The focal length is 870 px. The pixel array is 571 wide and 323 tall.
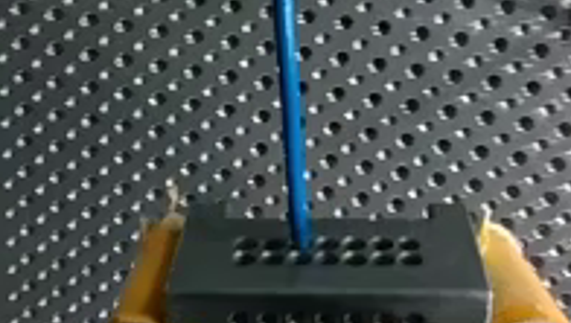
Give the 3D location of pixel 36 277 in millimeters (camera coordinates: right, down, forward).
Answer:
(-156, 73, 559)

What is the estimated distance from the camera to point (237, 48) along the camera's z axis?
0.469 m

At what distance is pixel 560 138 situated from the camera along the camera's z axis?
45.2 centimetres

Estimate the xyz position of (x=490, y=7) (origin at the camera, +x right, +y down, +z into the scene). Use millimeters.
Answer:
(103, -77, 432)

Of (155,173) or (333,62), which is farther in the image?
(155,173)

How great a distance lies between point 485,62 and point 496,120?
1.27 inches

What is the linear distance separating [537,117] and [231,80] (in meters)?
0.164

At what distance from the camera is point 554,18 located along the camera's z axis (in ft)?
1.405

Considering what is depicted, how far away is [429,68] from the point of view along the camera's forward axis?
1.480 feet

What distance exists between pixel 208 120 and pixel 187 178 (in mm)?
39

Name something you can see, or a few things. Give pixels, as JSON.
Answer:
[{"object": "blue cable", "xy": [286, 16]}, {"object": "dark grey connector", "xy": [330, 280]}]

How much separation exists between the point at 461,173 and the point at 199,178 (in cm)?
14.9

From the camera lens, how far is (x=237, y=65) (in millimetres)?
473

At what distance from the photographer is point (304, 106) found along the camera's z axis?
0.474m

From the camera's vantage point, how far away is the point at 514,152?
1.510 feet

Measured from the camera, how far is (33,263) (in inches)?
21.85

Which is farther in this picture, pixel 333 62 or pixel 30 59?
pixel 30 59

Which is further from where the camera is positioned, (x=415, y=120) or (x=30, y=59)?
(x=30, y=59)
